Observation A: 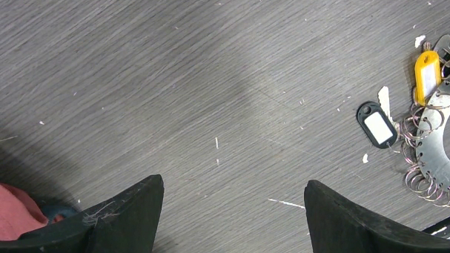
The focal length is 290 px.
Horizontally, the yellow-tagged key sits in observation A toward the right.
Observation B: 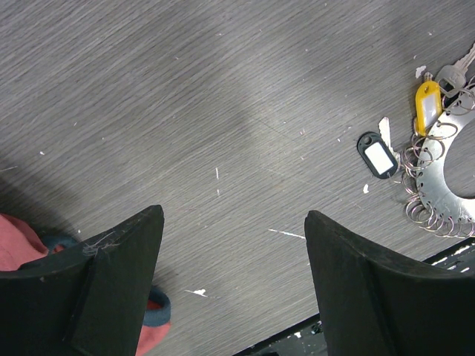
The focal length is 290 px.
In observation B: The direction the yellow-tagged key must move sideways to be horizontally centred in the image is left.
